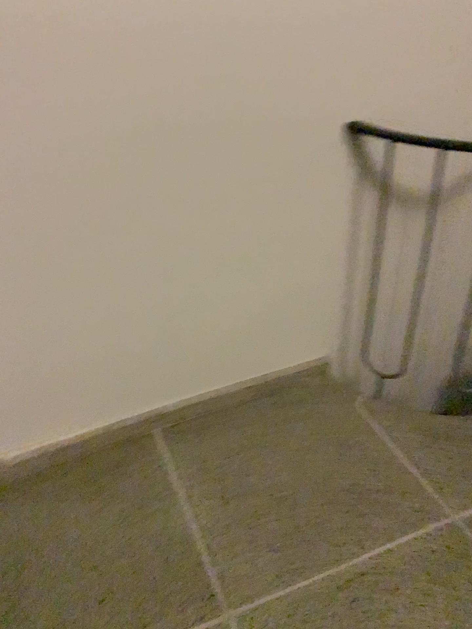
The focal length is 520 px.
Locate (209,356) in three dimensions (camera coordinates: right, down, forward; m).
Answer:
(-0.09, 0.16, 1.77)

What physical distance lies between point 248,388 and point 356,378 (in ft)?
1.48

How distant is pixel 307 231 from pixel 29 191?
2.72 ft

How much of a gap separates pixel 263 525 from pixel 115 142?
1098mm

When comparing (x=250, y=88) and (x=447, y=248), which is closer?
(x=250, y=88)

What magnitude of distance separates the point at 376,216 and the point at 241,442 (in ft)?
2.88

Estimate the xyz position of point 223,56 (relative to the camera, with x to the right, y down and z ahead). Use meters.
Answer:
(-0.03, -0.62, 1.29)

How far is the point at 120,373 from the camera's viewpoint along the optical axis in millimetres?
1662

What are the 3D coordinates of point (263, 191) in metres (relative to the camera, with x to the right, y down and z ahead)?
(0.08, -0.34, 1.53)

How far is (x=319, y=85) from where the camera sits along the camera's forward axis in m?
1.43

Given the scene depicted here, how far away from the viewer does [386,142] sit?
1608mm

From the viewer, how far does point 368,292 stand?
1.92 meters

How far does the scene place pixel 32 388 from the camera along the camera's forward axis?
61.5 inches

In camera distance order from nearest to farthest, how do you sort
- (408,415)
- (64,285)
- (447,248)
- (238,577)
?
(238,577) → (64,285) → (408,415) → (447,248)

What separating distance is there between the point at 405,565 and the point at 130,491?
80cm

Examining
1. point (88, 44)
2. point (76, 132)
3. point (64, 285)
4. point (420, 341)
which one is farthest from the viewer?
point (420, 341)

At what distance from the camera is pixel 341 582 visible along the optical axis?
52.0 inches

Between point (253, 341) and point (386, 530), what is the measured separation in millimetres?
716

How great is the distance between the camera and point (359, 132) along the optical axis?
155cm

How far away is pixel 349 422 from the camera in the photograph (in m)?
1.78

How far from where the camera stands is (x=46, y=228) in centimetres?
134

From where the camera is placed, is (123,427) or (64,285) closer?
(64,285)

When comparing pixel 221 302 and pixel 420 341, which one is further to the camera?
pixel 420 341
